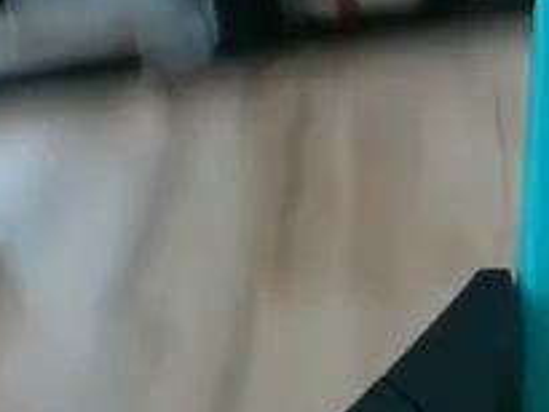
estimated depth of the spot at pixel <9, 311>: 49.9 cm
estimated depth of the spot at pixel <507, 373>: 8.0 cm
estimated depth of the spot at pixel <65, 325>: 47.5 cm
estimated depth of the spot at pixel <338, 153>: 54.9 cm
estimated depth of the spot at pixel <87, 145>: 63.4 cm
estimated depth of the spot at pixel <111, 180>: 58.8 cm
